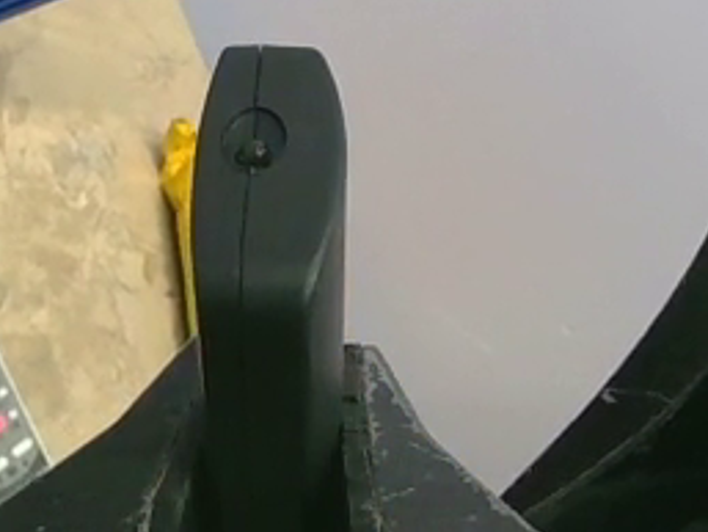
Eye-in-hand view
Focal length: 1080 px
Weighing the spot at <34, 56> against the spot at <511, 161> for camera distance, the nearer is the spot at <34, 56>.
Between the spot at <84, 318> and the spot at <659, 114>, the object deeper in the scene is the spot at <659, 114>.
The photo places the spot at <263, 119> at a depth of ten centimetres.
